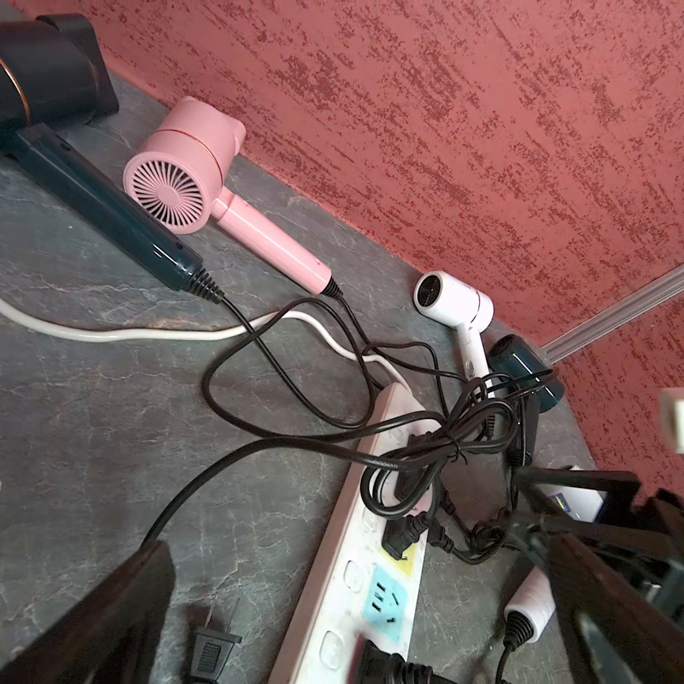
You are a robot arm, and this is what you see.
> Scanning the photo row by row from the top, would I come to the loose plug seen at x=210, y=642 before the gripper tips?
no
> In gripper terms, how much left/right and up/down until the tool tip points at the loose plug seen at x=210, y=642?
8 cm left, then 14 cm down
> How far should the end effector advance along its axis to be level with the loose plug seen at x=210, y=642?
approximately 5 cm
